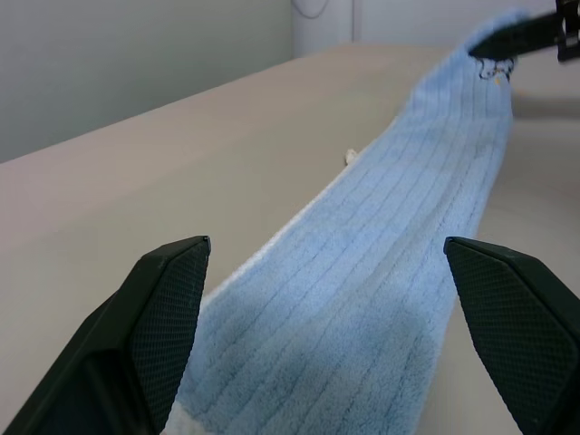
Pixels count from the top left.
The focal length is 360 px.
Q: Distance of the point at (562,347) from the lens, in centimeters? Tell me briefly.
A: The point at (562,347) has a depth from the camera of 6.0 cm.
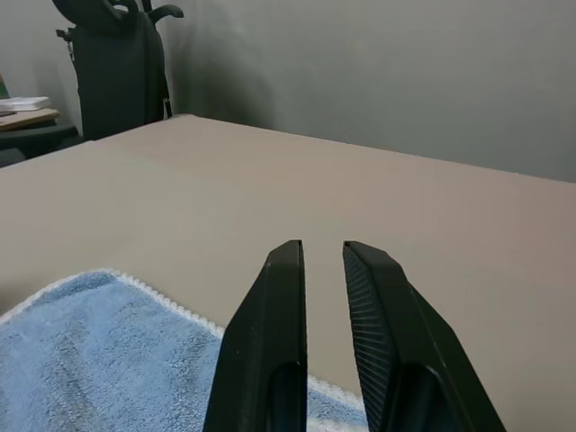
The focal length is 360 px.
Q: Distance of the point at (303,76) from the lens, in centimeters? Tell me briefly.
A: The point at (303,76) has a depth from the camera of 82.5 cm.
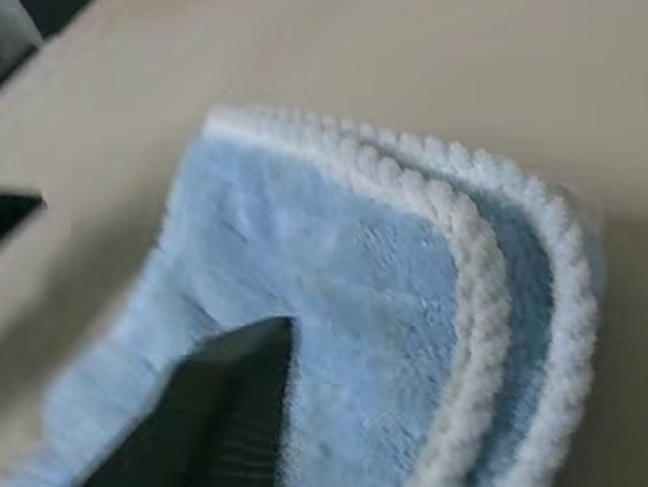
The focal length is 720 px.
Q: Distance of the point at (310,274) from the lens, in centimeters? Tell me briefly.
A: The point at (310,274) has a depth from the camera of 17.7 cm.
